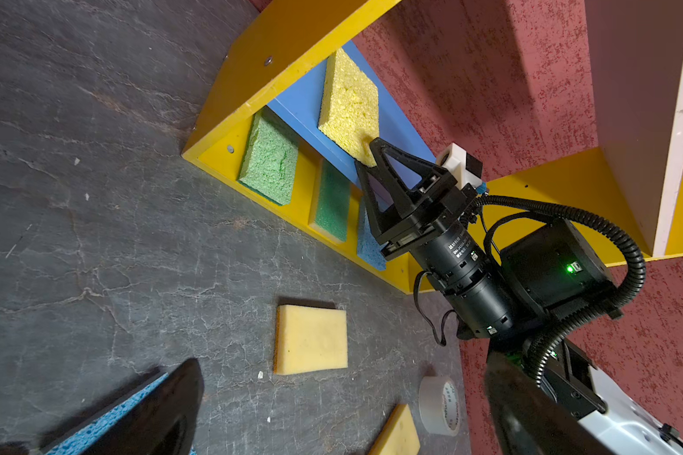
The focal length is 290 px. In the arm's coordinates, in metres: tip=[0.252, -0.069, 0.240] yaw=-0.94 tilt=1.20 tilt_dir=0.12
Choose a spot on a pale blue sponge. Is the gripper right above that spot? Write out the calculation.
Pale blue sponge: pixel (73, 446)
Spot straight below the gripper: (100, 373)
Offset right in the image ≈ -0.006 m
Offset up in the image ≈ -0.039 m
Image right, in the arm's axes = (cos(yaw), sin(yaw)) = (cos(-0.94), sin(-0.94)) = (0.590, -0.808)
Image up, in the arm's axes = (-sin(yaw), cos(yaw)) = (0.808, 0.590)
Move = offset right · image right + offset up · image up = -0.006 · (0.590, -0.808) + (-0.039) · (0.808, 0.590) = (-0.035, -0.018) m
Target = tip + move = (0.252, -0.069) + (-0.035, -0.018) = (0.217, -0.087) m
Length of the move = √((-0.035)² + (-0.018)²) = 0.039 m
Lined up (within 0.02 m)? 0.039 ≥ 0.02, so no
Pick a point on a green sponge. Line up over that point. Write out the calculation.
Green sponge: pixel (267, 171)
Spot straight below the gripper: (100, 373)
Offset right in the image ≈ 0.100 m
Offset up in the image ≈ 0.210 m
Image right, in the arm's axes = (cos(yaw), sin(yaw)) = (cos(-0.94), sin(-0.94)) = (0.590, -0.808)
Image up, in the arm's axes = (-sin(yaw), cos(yaw)) = (0.808, 0.590)
Move = offset right · image right + offset up · image up = 0.100 · (0.590, -0.808) + 0.210 · (0.808, 0.590) = (0.229, 0.043) m
Target = tip + move = (0.252, -0.069) + (0.229, 0.043) = (0.481, -0.026) m
Length of the move = √(0.229² + 0.043²) = 0.233 m
Lined up before moving (within 0.02 m)? 0.233 ≥ 0.02, so no
